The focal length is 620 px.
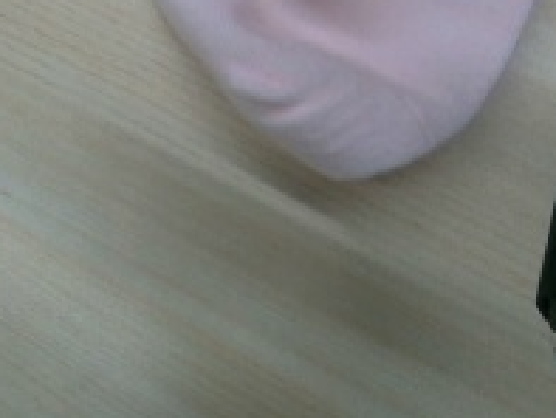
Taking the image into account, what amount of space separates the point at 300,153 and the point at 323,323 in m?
0.039

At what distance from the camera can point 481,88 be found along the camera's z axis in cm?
13.8

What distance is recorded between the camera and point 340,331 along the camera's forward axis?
0.140 metres

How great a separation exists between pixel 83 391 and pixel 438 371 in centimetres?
7.9

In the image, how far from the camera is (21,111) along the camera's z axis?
0.138 m

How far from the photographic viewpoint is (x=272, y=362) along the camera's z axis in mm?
140

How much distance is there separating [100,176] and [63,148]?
11mm

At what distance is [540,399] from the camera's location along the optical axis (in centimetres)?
14.2

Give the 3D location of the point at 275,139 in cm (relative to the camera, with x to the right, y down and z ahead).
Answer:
(-0.1, -1.4, 12.6)

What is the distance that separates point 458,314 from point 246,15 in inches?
3.20

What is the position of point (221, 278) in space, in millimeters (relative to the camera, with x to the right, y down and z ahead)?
(-13, 15, 140)

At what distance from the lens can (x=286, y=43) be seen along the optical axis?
0.127 m

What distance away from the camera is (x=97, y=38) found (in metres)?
0.138

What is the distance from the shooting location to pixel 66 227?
5.45 inches

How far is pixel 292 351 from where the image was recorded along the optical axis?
0.140m

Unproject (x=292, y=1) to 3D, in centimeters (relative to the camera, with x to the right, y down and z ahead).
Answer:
(0.3, -4.8, 13.9)
